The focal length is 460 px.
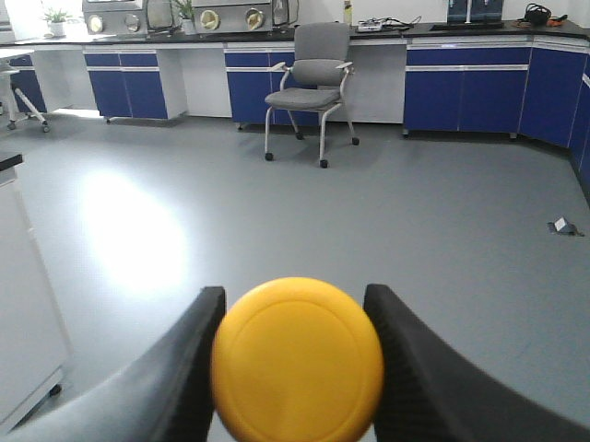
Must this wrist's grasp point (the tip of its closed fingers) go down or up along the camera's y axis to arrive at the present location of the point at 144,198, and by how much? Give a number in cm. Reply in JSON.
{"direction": "up", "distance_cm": 7.9}

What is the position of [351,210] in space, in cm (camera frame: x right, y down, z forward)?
(30.9, 2.2, 247.7)

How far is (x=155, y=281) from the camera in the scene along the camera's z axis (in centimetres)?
198.9

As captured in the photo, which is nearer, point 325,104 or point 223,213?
point 223,213

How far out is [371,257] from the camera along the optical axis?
6.730ft

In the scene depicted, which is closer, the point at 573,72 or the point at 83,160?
the point at 573,72

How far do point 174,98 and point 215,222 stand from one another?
2195 millimetres

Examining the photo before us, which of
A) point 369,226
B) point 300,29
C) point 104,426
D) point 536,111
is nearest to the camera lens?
point 104,426

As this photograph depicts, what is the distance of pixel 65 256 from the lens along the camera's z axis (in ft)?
7.37

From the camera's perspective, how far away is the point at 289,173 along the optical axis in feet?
9.89

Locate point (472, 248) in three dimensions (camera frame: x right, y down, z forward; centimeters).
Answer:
(80.2, 18.9, 207.1)

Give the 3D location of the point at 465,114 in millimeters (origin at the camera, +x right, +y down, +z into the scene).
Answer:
(1229, -666, 3314)

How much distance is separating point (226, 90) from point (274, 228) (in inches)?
89.86

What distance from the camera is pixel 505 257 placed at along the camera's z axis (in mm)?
1988

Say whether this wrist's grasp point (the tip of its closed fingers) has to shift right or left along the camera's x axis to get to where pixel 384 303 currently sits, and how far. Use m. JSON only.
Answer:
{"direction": "right", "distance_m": 0.021}

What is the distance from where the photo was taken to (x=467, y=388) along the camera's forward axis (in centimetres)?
7.3

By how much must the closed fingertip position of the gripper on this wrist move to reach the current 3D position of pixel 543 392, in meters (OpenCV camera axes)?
(0.731, 0.519, 1.233)

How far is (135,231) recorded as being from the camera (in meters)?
2.42

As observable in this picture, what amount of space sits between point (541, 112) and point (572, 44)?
464mm

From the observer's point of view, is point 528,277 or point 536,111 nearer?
point 528,277

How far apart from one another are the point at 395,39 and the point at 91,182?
2333mm

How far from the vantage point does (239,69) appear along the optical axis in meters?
3.74

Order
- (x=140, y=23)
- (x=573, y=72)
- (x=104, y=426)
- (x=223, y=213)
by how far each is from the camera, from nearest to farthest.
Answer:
1. (x=104, y=426)
2. (x=223, y=213)
3. (x=573, y=72)
4. (x=140, y=23)

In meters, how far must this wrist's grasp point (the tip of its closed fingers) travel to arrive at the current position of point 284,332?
0.03

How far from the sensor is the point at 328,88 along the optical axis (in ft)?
11.34

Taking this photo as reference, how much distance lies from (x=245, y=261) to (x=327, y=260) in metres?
0.37

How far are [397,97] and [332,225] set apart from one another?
1841 mm
